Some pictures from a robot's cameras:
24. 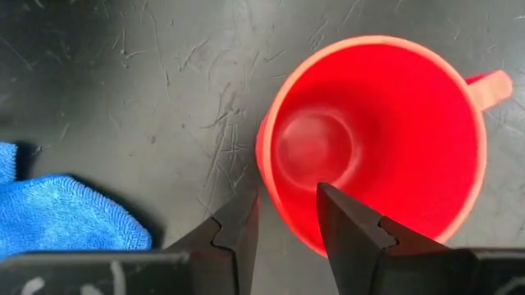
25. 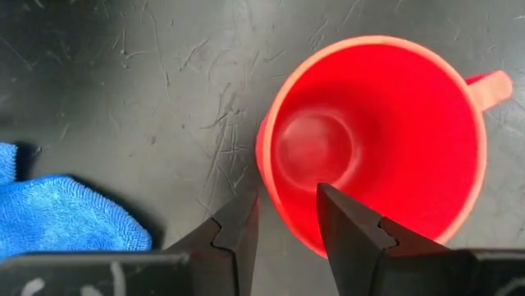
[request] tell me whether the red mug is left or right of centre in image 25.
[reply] Right.
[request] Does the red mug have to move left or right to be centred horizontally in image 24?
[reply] Left.
